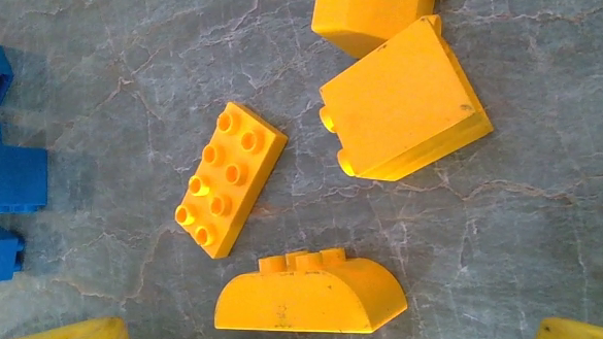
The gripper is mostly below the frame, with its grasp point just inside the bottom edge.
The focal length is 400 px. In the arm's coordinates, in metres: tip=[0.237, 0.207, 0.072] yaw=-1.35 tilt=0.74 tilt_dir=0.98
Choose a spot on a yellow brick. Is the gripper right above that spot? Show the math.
Yellow brick: at (244, 148)
Going straight down, the gripper lands at: (392, 307)
Offset right in the picture ≈ -0.067 m
Offset up in the picture ≈ 0.055 m
Picture right, in the arm's axes = (cos(yaw), sin(yaw)) = (cos(-1.35), sin(-1.35)) = (0.219, -0.976)
Picture up, in the arm's axes = (-sin(yaw), cos(yaw)) = (0.976, 0.219)
Move = offset right × picture right + offset up × picture up = -0.067 × (0.219, -0.976) + 0.055 × (0.976, 0.219) = (0.039, 0.077) m
Target = tip + move = (0.237, 0.207) + (0.039, 0.077) = (0.276, 0.284) m
Length of the move = √(0.039² + 0.077²) = 0.086 m
Lined up (within 0.02 m)? 0.086 ≥ 0.02, so no
